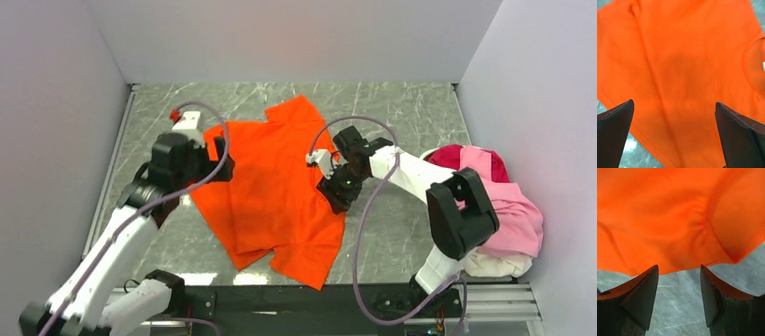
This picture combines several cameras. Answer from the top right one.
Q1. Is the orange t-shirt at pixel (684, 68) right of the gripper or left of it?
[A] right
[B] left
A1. A

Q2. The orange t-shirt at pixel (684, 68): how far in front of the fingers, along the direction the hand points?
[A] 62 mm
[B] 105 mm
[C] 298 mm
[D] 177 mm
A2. D

